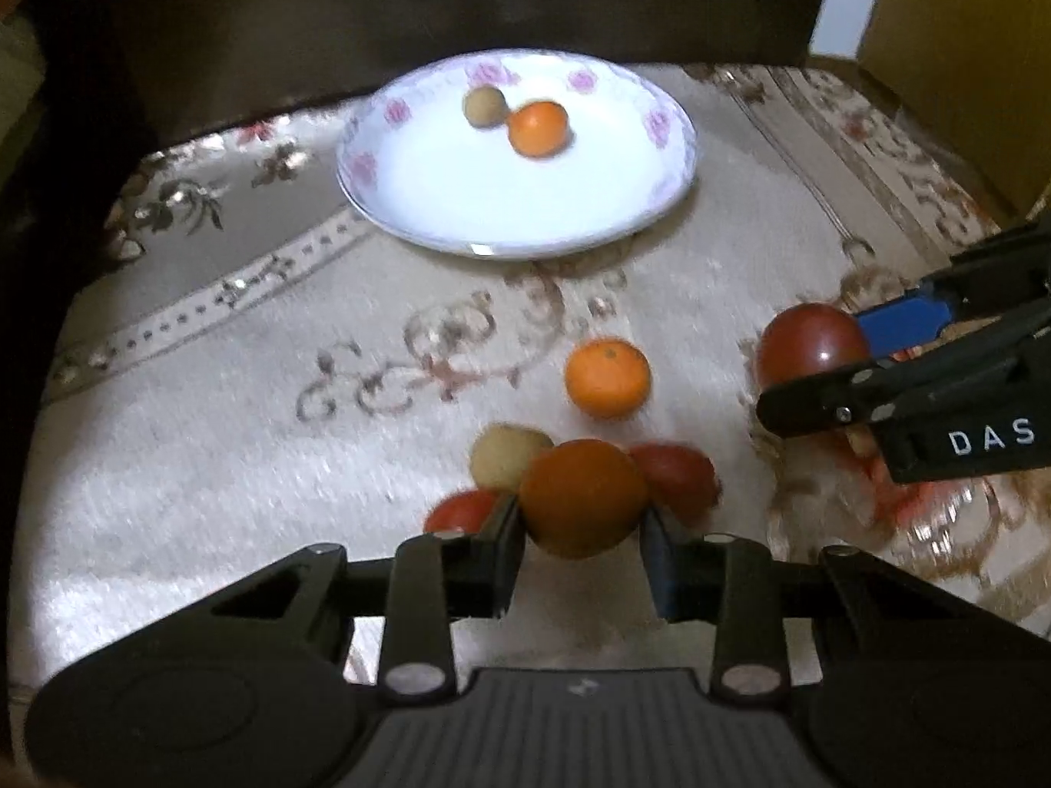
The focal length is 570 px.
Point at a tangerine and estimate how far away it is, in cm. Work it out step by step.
Pixel: (608, 375)
Edges: (565, 378), (651, 378)
Size in the image = 651 - 565 = 86 px
Physical size ≈ 3.1 cm
Depth = focal length · physical size / size in the image = 570 · 3.1 / 86 = 20.5 cm
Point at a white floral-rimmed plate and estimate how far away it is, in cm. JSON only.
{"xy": [446, 184], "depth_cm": 27.3}
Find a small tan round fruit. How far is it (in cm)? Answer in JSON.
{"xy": [502, 451], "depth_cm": 18.1}
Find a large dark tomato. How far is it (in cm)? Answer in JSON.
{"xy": [805, 340], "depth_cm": 18.2}
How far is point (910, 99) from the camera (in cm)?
73.5
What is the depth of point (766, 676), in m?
0.06
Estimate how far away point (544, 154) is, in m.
0.29
